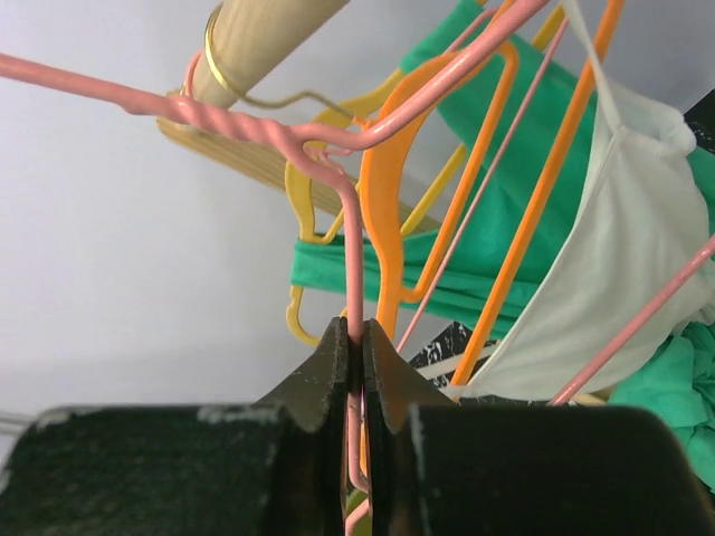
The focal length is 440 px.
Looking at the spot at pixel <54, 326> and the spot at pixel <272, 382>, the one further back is the spot at pixel <272, 382>.
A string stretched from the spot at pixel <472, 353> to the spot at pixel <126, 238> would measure 52 centimetres.
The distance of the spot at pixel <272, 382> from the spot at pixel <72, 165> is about 53 centimetres.
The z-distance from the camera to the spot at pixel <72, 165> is 52 centimetres.
